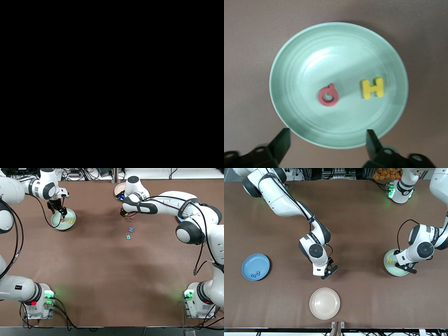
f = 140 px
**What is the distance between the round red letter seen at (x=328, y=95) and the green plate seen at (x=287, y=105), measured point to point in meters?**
0.071 m

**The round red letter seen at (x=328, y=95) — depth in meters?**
0.220 m

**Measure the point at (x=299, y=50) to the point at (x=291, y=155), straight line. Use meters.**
0.221 m

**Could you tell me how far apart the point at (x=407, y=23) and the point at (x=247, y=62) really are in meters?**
0.246 m

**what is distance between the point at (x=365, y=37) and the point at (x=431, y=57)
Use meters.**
0.106 m

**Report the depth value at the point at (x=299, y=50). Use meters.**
0.194 m

